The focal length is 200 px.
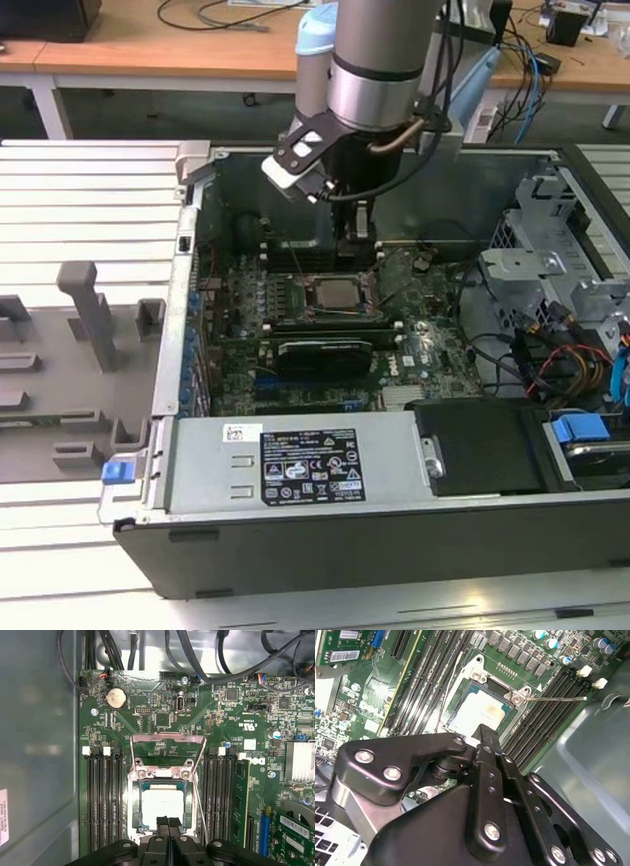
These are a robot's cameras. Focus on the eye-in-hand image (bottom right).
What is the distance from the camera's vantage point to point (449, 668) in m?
0.187

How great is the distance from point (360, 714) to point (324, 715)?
0.039 m

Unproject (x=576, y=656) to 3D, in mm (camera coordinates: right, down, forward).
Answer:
(100, -87, 185)

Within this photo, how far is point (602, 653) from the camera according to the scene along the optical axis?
0.590ft

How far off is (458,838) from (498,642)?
17.1 centimetres

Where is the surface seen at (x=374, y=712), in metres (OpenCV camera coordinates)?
(-0.104, -0.038, 0.207)

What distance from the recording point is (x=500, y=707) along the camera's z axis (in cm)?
19.9

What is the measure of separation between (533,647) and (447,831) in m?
0.180

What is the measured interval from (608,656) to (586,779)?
0.396 ft

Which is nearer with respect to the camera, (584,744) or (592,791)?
(592,791)

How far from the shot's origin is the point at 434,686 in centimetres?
19.3

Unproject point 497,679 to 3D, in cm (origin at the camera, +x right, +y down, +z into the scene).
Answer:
(2.6, -6.6, 19.1)

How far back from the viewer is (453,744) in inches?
4.25

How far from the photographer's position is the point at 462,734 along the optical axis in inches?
8.38

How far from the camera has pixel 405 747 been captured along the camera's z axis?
85 mm

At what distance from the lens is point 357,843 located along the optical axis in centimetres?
24.1

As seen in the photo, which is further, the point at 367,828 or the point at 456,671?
the point at 456,671

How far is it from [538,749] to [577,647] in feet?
0.355

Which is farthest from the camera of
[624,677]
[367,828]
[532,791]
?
[624,677]

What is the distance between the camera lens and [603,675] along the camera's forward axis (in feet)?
0.631

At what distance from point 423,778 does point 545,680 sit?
0.157 meters

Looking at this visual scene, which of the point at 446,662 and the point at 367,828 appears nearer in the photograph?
the point at 367,828

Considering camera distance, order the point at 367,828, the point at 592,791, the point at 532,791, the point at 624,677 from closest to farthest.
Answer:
the point at 367,828 < the point at 532,791 < the point at 592,791 < the point at 624,677
